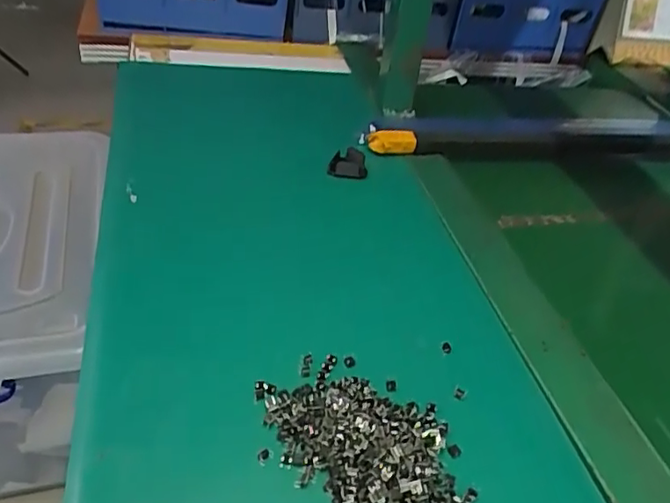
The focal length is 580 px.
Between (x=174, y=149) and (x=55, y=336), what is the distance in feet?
1.273

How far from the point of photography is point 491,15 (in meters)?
0.921

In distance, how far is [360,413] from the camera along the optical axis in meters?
0.349

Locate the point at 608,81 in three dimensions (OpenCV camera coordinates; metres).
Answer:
(0.479, -0.298, 1.008)

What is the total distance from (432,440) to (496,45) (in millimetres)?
795

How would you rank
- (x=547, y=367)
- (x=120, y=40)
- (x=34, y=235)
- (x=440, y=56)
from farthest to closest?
(x=34, y=235)
(x=440, y=56)
(x=120, y=40)
(x=547, y=367)

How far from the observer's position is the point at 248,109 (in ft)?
2.909

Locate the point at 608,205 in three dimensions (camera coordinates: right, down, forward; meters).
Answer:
(0.370, -0.063, 0.781)

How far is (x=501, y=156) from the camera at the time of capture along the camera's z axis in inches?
26.25

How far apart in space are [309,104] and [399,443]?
2.221ft

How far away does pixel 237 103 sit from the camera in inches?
34.07

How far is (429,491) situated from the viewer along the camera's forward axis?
12.73 inches

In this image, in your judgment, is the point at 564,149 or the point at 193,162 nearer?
the point at 564,149

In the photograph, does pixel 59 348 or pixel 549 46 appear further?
pixel 549 46

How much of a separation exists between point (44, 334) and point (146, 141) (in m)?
0.381

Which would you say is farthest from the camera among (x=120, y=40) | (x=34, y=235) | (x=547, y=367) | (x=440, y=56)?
(x=34, y=235)

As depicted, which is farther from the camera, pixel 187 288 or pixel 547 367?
pixel 187 288

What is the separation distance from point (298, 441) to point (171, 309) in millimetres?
1053

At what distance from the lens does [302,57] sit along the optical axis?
81.9 centimetres

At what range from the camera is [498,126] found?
2.215ft

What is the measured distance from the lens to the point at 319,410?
351 mm

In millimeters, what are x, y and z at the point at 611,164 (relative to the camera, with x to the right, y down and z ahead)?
(352, -111, 734)

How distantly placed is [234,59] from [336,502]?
0.591 meters
